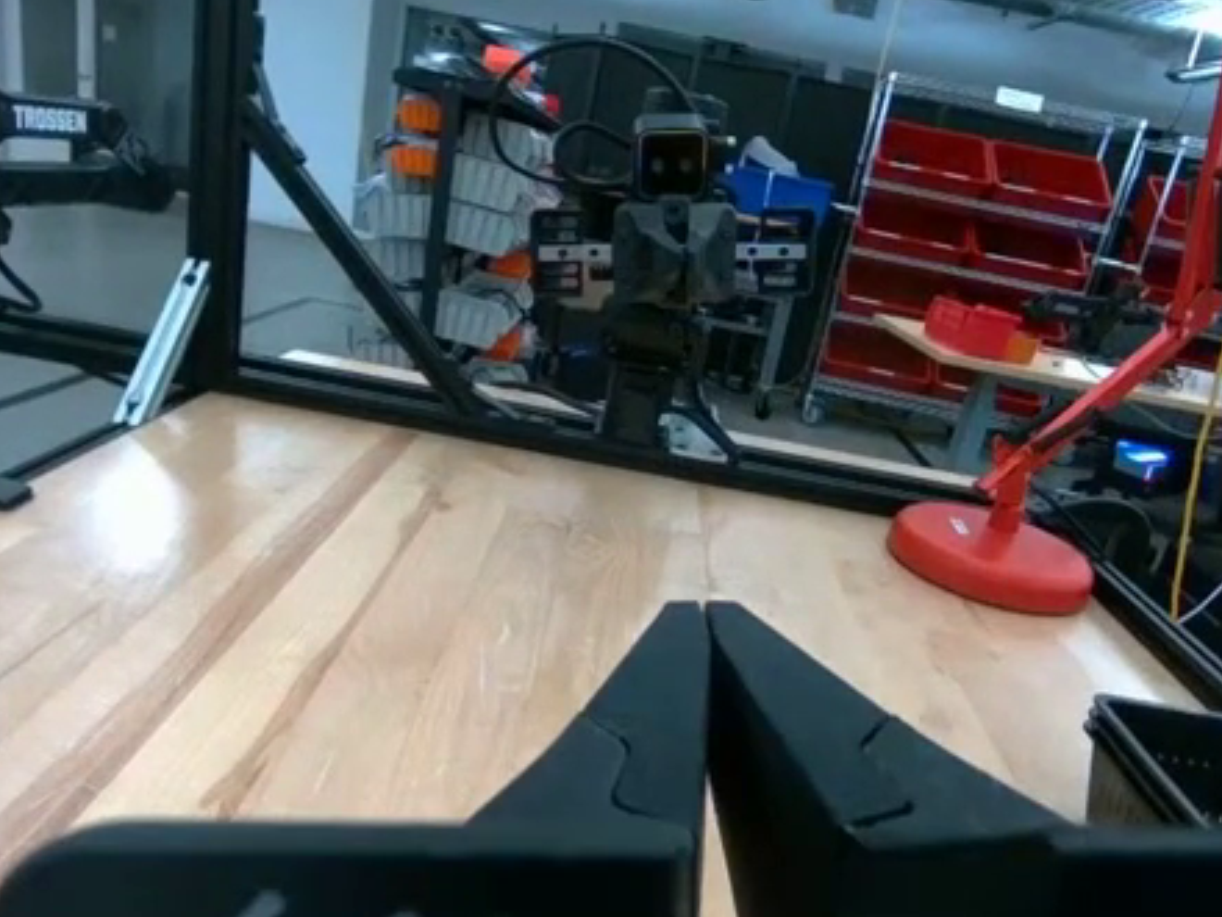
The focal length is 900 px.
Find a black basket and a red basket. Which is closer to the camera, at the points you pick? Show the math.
Black basket: at (1203, 771), depth ~ 37.8 cm
Red basket: at (937, 159), depth ~ 427.5 cm
Comparison: 37.8 < 427.5
Answer: black basket
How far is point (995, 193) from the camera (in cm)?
422.3
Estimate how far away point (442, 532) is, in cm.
57.6
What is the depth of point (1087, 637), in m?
0.60
